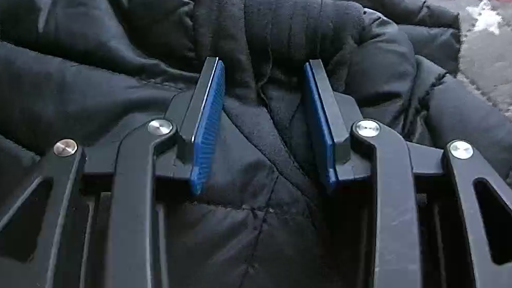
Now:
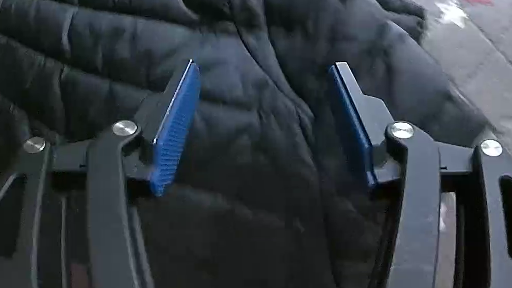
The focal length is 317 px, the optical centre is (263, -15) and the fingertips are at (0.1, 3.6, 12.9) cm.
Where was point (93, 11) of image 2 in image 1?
[14, 46]
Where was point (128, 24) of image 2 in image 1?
[55, 67]
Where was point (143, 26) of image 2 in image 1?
[74, 71]
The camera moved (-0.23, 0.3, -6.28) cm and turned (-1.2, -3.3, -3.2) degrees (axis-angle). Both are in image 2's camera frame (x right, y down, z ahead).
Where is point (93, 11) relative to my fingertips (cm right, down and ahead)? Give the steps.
Same point in image 1: (14, 46)
Lens distortion: too large to triangulate
Estimated depth ≈ 18.2 cm
Right of the camera ≈ -10.9 cm
Down from the camera ≈ 1.6 cm
Offset = (right, down, depth) − fingertips = (-10.9, 1.6, 18.2) − (0.1, 3.6, 12.9) = (-11.0, -2.0, 5.3) cm
Between the fingers? no
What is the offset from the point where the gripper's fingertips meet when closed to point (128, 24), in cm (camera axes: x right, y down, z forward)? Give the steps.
Same point in image 1: (55, 67)
Lens distortion: too large to triangulate
Estimated depth ≈ 17.1 cm
Right of the camera ≈ -7.8 cm
Down from the camera ≈ 2.2 cm
Offset = (right, down, depth) − fingertips = (-7.8, 2.2, 17.1) − (0.1, 3.6, 12.9) = (-7.9, -1.4, 4.2) cm
Between the fingers? no
